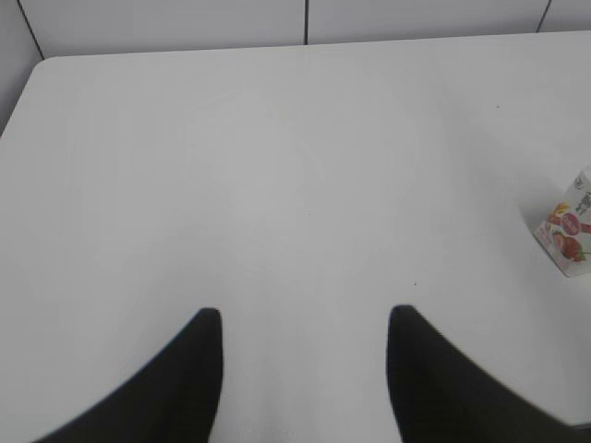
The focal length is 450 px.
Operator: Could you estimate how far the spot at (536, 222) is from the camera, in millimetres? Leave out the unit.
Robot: 458
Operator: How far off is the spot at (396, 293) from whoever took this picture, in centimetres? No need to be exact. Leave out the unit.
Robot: 40
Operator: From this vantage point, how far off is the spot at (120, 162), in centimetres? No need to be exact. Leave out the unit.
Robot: 51
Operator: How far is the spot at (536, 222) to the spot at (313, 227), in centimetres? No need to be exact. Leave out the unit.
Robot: 22
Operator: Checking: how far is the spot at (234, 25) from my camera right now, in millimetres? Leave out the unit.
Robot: 666
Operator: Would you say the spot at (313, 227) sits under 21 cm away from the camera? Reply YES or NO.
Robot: NO
